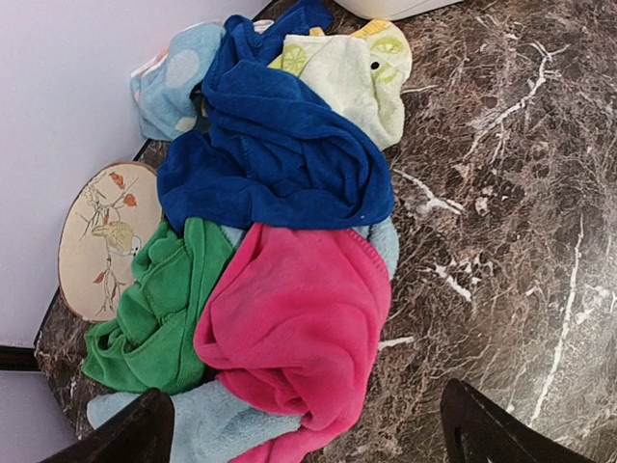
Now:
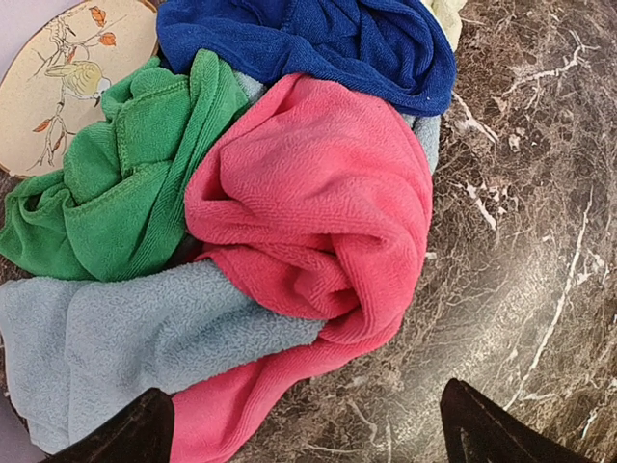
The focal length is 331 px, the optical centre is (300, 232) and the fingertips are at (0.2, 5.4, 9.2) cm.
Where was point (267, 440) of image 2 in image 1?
out of view
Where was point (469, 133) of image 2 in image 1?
[433, 214]
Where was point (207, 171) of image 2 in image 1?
[205, 321]
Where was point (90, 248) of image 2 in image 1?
[147, 375]
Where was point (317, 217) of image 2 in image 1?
[262, 357]
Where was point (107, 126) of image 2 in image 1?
[139, 291]
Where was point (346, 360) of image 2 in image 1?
[327, 439]
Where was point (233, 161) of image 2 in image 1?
[217, 315]
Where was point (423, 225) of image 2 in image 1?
[364, 334]
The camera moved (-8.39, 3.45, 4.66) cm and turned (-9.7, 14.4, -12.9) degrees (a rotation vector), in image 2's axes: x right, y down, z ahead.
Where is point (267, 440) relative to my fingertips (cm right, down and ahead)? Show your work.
Match in image 1: out of view, so can't triangulate
Depth: about 19.5 cm
Right of the camera: about -2.2 cm
Down from the camera: about 14.2 cm
From the fingertips = (right, down, depth) - fingertips = (-2.2, 14.2, 19.5) - (0.2, 5.4, 9.2) = (-2.4, 8.8, 10.3) cm
Between the fingers? no
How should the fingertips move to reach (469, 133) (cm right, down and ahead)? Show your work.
Match in image 1: (433, 214)
Lens distortion: too large to triangulate
Depth: about 22.7 cm
Right of the camera: about 13.2 cm
Down from the camera: about -7.7 cm
From the fingertips = (right, down, depth) - fingertips = (13.2, -7.7, 22.7) - (0.2, 5.4, 9.2) = (13.0, -13.1, 13.5) cm
Between the fingers? no
